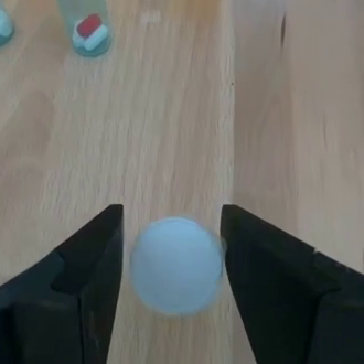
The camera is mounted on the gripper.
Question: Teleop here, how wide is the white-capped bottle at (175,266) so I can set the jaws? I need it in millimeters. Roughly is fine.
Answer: 26 millimetres

